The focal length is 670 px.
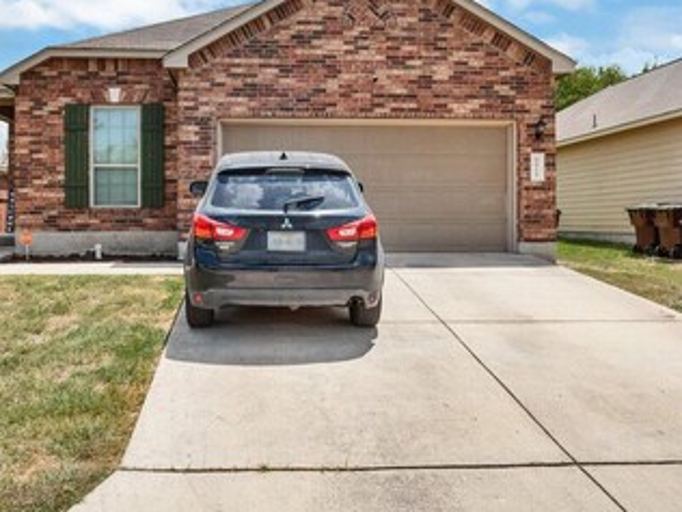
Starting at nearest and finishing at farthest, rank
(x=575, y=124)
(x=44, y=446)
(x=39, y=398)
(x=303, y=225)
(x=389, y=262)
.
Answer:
(x=44, y=446) → (x=39, y=398) → (x=303, y=225) → (x=389, y=262) → (x=575, y=124)

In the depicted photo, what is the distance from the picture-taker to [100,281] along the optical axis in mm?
8681

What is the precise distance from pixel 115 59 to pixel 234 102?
8.63ft

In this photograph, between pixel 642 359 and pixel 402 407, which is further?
pixel 642 359

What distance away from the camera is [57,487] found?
10.7 feet

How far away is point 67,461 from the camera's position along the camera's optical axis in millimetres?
3573

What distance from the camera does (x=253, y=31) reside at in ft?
36.3

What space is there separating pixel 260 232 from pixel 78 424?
2.30m

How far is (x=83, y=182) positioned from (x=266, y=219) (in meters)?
7.41

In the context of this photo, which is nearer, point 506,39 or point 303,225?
point 303,225

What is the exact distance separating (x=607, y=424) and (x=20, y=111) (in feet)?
35.8

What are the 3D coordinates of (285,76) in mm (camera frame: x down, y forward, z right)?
(-3049, 11183, -957)

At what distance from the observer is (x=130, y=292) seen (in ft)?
26.3

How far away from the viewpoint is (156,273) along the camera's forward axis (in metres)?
9.59

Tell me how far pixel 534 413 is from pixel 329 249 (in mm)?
2135

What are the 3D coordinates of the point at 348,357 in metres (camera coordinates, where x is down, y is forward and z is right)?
(0.83, 5.65, 0.04)

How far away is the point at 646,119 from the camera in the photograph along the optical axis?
54.4 feet

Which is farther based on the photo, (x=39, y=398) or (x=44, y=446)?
(x=39, y=398)

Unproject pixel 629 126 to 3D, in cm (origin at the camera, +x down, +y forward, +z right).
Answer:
(-325, 1728, 705)

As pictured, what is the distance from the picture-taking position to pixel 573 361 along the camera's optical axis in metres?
5.79

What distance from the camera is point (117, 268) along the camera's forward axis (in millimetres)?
9996

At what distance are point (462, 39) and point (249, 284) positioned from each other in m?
7.64

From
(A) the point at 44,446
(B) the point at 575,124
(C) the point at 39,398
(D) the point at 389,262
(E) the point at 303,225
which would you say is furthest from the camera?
(B) the point at 575,124
